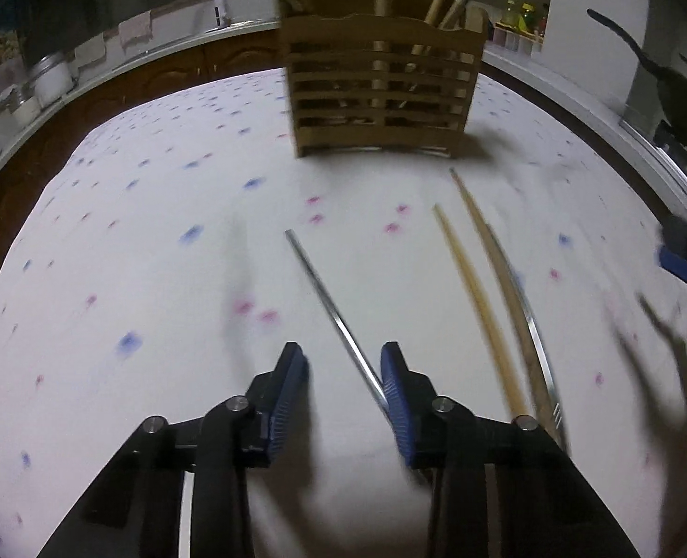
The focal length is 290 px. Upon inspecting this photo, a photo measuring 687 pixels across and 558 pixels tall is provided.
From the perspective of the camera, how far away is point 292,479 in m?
0.09

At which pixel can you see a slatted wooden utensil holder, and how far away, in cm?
(383,91), 17.5 cm

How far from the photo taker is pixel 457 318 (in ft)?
0.44

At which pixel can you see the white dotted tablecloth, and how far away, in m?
(141,260), 0.153 m

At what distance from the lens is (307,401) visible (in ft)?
0.37

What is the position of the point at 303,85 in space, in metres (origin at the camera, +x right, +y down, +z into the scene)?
(-0.028, -0.135, 0.169)

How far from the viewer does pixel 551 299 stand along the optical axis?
0.14 meters

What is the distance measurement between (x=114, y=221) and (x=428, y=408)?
0.24 meters

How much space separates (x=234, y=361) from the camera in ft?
0.40

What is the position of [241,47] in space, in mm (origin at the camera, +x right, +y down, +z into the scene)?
(-389, -890, 800)

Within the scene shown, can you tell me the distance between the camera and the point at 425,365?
12.2 cm

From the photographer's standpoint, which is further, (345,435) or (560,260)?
(560,260)

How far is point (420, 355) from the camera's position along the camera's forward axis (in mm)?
125

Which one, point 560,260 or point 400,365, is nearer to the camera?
point 400,365

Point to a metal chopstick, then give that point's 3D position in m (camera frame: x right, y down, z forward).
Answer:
[334, 319], at (-0.004, 0.019, 0.135)

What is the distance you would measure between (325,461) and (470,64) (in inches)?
9.98

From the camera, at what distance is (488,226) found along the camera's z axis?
6.83 inches

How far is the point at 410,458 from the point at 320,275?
10.1cm

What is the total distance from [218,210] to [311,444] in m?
0.15

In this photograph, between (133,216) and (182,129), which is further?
(182,129)
